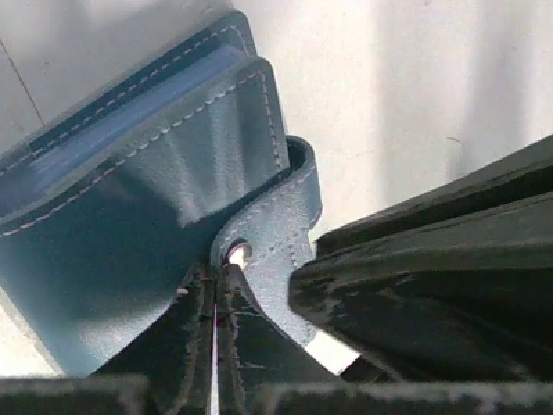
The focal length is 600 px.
Operator: What is the depth value of pixel (x=17, y=178) (millimeters)? A rough figure will do. Say it as you would aloud.
Robot: One hundred thirteen millimetres
Operator: depth check: pixel (x=483, y=104) vs pixel (x=117, y=238), which is farther
Robot: Pixel (x=483, y=104)
Operator: Work out how far pixel (x=144, y=35) is from the camera's viewpoint. [millimeters] A rough figure will do. Say it as you would aloud.
Robot: One hundred twenty-six millimetres
Operator: I'd like the distance from the camera to pixel (x=47, y=225). [millimeters] A rough figure will do. Say it as you would aloud.
Robot: One hundred nine millimetres
Operator: Where along the depth axis is pixel (x=250, y=57), counting from the camera (millimeters)? A rough figure will do. Say it as you would aloud.
Robot: One hundred thirty-three millimetres
Operator: Please determine how far apart pixel (x=17, y=178) and pixel (x=47, y=225) are. [millimeters] A rough figure will do. Say it as you would aloud.
Robot: Twelve millimetres
Operator: depth of pixel (x=171, y=67)
[millimeters] A rough figure will do. Say it as you would aloud.
Robot: One hundred twenty-nine millimetres
